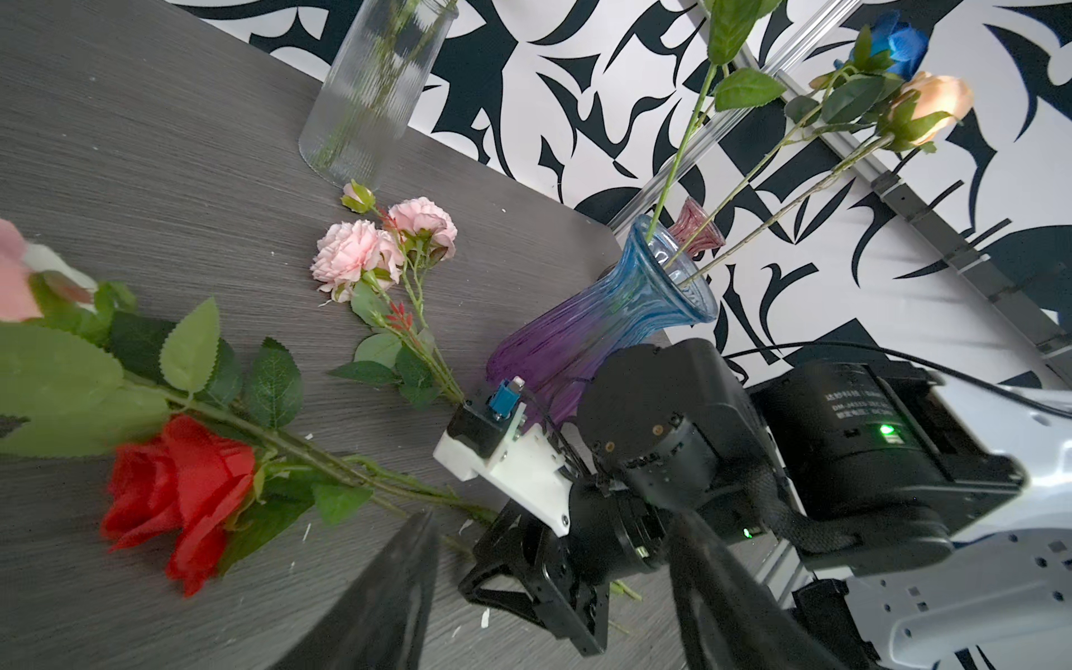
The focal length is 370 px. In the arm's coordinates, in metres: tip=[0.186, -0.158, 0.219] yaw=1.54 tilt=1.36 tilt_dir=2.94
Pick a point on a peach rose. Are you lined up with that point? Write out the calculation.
Peach rose: pixel (355, 247)
Where the gripper would land if it went straight down: (296, 663)
Gap right in the picture ≈ -0.081 m, after correcting for the viewing angle (in raw pixels, the point is right of the landing spot)
Gap up in the picture ≈ 0.237 m
Picture right, in the arm's axes = (cos(yaw), sin(yaw)) = (cos(1.54), sin(1.54)) = (0.031, 1.000)
Picture up, in the arm's axes = (-sin(yaw), cos(yaw)) = (-1.000, 0.031)
Move = gap right × picture right + gap up × picture up = -0.081 × (0.031, 1.000) + 0.237 × (-1.000, 0.031) = (-0.240, -0.074) m
New position = tip + move = (0.186, -0.158) + (-0.240, -0.074) = (-0.054, -0.232) m
Length of the move = √((-0.240)² + (-0.074)²) = 0.251 m
Lined up (within 0.02 m)? 0.251 ≥ 0.02, so no
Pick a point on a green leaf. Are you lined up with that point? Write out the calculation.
Green leaf: pixel (187, 354)
Where the gripper would land if it went straight down: (296, 663)
Gap right in the picture ≈ -0.116 m
Gap up in the picture ≈ 0.096 m
Picture right, in the arm's axes = (cos(yaw), sin(yaw)) = (cos(1.54), sin(1.54)) = (0.031, 1.000)
Picture up, in the arm's axes = (-sin(yaw), cos(yaw)) = (-1.000, 0.031)
Move = gap right × picture right + gap up × picture up = -0.116 × (0.031, 1.000) + 0.096 × (-1.000, 0.031) = (-0.100, -0.113) m
New position = tip + move = (0.186, -0.158) + (-0.100, -0.113) = (0.086, -0.271) m
Length of the move = √((-0.100)² + (-0.113)²) = 0.151 m
Lined up (within 0.02 m)? 0.151 ≥ 0.02, so no
